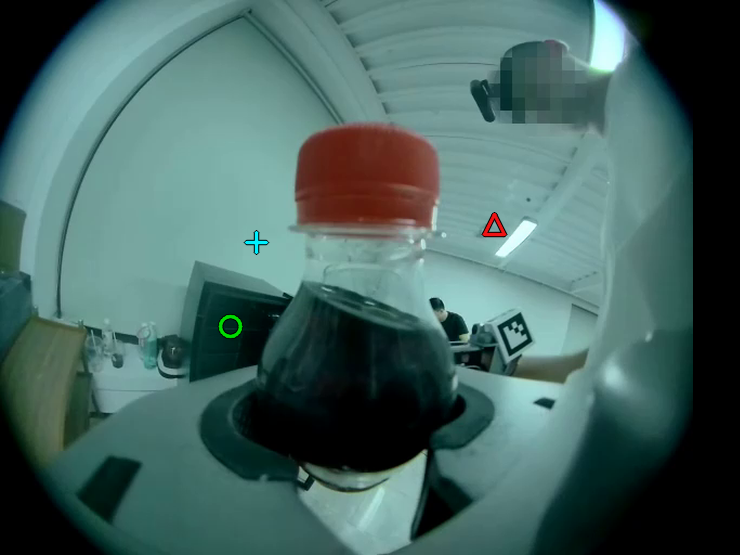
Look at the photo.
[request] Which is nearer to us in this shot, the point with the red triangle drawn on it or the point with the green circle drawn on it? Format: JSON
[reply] {"result": "point with the green circle drawn on it"}
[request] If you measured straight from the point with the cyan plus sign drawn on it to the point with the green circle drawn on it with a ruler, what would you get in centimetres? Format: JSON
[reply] {"result_cm": 67.0}
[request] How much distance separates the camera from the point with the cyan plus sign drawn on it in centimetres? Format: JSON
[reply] {"result_cm": 103.1}
